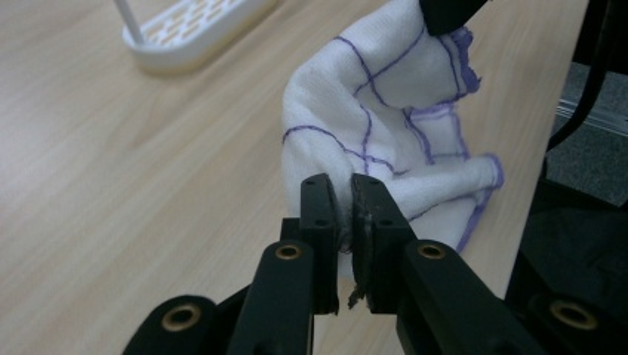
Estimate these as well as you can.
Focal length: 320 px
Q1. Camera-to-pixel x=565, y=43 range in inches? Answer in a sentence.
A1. Pixel x=565, y=43 sits 11.4in from the camera.

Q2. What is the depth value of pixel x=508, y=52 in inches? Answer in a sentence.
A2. Relative to the camera, pixel x=508, y=52 sits at a depth of 11.1in.

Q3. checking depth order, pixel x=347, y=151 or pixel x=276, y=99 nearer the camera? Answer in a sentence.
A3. Of pixel x=276, y=99 and pixel x=347, y=151, the one nearer the lens is pixel x=347, y=151.

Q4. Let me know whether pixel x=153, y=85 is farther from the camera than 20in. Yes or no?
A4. No

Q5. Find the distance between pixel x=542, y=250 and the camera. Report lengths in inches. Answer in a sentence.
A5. Pixel x=542, y=250 is at a depth of 11.0in.

